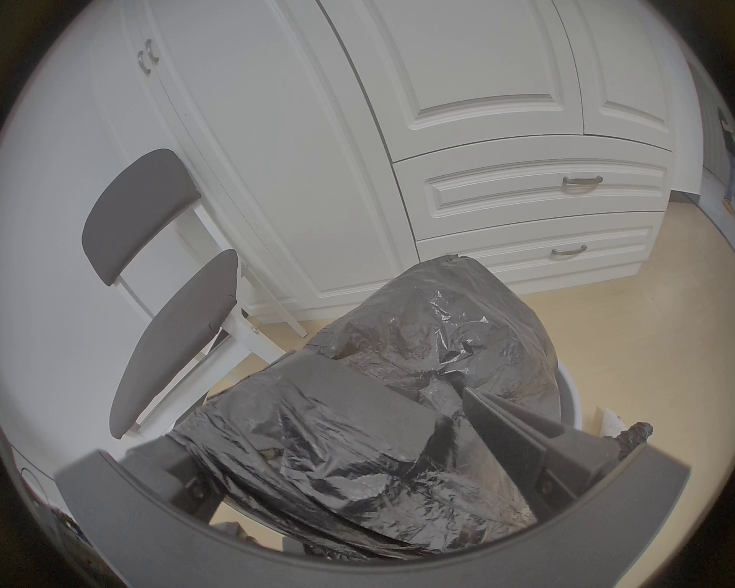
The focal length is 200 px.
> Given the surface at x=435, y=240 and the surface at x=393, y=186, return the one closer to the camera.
the surface at x=393, y=186
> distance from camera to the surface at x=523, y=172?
28.2 cm
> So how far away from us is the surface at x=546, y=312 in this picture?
45.1 cm
